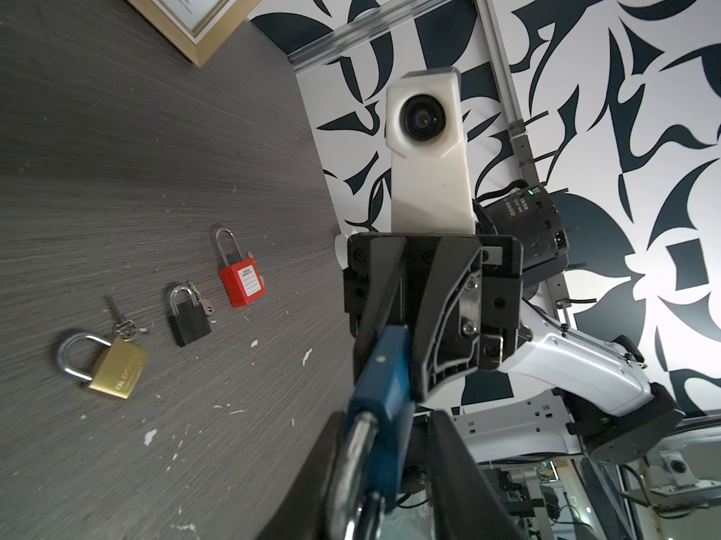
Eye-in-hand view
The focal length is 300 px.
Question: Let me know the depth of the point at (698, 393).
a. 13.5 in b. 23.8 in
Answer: b.

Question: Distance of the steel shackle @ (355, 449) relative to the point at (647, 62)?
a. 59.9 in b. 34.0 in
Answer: b.

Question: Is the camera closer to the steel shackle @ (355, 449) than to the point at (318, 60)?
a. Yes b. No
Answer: a.

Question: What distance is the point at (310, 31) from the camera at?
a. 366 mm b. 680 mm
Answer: b.

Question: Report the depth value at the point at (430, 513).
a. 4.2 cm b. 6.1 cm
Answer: b.

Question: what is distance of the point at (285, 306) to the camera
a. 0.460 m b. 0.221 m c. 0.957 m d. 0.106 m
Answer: a.

